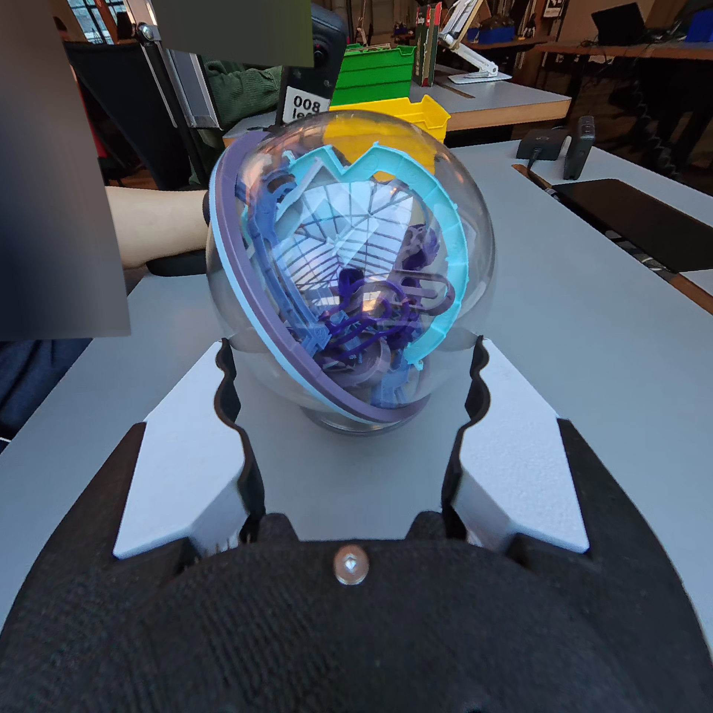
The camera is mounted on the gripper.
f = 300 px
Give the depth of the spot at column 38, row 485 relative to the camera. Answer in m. Roughly 0.207 metres
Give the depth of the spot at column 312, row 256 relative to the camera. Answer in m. Roughly 0.124 metres
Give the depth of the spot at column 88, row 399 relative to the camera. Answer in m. Roughly 0.258 metres
